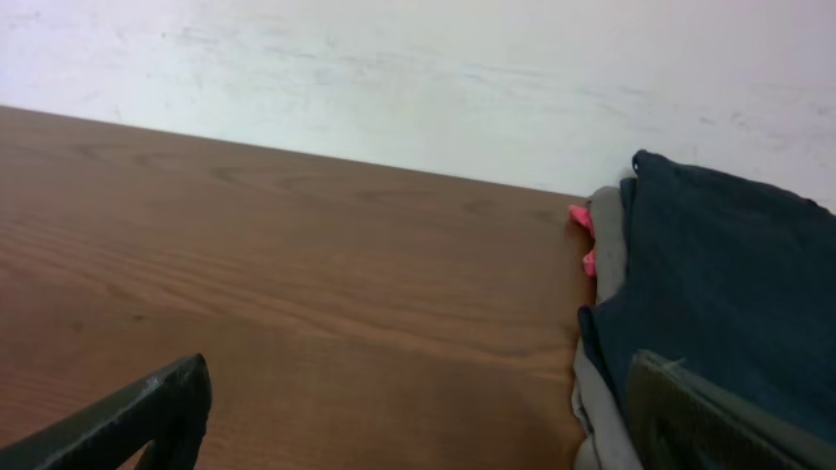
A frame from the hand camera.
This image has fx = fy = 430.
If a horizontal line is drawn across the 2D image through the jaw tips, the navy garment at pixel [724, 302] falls above it.
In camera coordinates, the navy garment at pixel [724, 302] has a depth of 33.1 cm.
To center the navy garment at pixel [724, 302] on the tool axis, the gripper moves 24.3 cm right and 11.6 cm down.
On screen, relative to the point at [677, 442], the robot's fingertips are higher.
